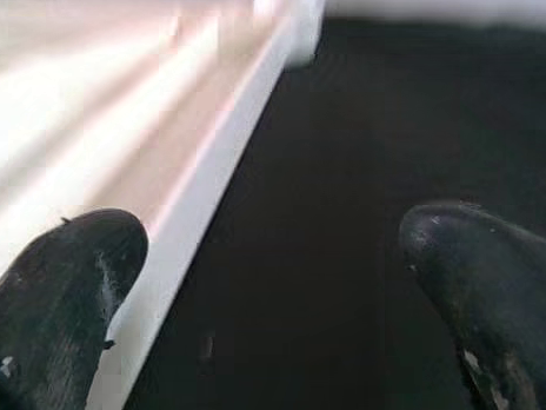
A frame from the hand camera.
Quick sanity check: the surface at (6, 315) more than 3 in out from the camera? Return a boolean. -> false
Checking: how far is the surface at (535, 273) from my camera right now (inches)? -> 2.8 in
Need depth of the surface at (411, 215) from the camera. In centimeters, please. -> 9.9 cm
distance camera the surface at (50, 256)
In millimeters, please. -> 71 mm
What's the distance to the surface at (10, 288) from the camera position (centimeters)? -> 6.4 cm
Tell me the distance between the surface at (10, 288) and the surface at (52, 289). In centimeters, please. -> 0.6 cm
